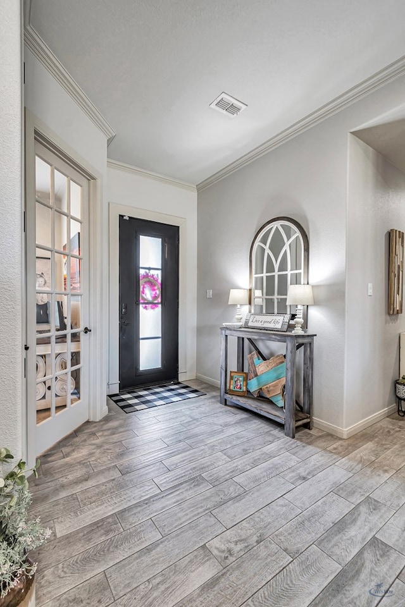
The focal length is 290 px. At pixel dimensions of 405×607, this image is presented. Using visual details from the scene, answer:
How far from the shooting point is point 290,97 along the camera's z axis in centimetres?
238

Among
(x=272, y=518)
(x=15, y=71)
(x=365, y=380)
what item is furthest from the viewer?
(x=365, y=380)

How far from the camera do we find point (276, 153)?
3.03 meters

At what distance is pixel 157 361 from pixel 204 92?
9.90 ft

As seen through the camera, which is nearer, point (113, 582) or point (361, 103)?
point (113, 582)

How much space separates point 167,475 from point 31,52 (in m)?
2.93

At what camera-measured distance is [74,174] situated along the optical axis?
2.49 m

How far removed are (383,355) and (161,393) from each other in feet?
8.11

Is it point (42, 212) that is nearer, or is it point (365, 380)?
point (42, 212)

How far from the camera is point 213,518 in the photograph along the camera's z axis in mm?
1510

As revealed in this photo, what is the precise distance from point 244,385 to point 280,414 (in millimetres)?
600

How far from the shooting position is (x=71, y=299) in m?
2.50

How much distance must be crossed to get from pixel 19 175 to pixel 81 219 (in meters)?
1.60

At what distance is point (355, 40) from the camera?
185 centimetres

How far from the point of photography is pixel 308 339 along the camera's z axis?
2537 millimetres

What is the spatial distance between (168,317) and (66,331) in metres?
1.70

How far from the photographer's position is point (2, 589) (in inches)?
34.8

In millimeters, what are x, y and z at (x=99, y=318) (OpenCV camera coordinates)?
(-994, 143, 2760)

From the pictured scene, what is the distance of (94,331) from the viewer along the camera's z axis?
2.73 meters

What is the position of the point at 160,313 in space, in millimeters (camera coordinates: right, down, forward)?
(-572, 142, 3906)

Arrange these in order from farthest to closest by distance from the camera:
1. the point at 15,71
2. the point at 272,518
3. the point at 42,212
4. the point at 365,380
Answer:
the point at 365,380 → the point at 42,212 → the point at 272,518 → the point at 15,71

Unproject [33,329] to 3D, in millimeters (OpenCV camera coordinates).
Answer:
(-1136, 172, 1928)

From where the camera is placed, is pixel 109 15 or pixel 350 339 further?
pixel 350 339
